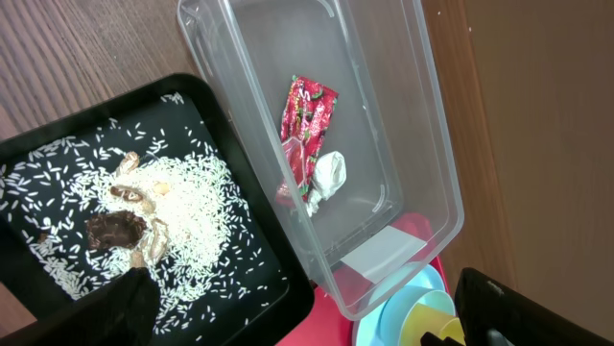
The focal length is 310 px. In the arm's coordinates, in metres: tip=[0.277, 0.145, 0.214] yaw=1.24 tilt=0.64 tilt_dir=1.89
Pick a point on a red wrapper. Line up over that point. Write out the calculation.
Red wrapper: pixel (312, 97)
Where the gripper would land: (183, 190)
Gap right in the picture ≈ 0.134 m
Gap up in the picture ≈ 0.094 m
Picture right, in the arm's axes = (cos(yaw), sin(yaw)) = (cos(1.24), sin(1.24)) = (0.325, 0.946)
Picture up, in the arm's axes = (-sin(yaw), cos(yaw)) = (-0.946, 0.325)
Move = gap right * picture right + gap up * picture up = 0.134 * (0.325, 0.946) + 0.094 * (-0.946, 0.325) = (-0.045, 0.157) m
Target = tip + move = (0.277, 0.145) + (-0.045, 0.157) = (0.232, 0.302) m
Distance to move = sqrt((-0.045)^2 + 0.157^2) = 0.163 m
Lined up before the move (within 0.02 m)? 0.163 >= 0.02, so no
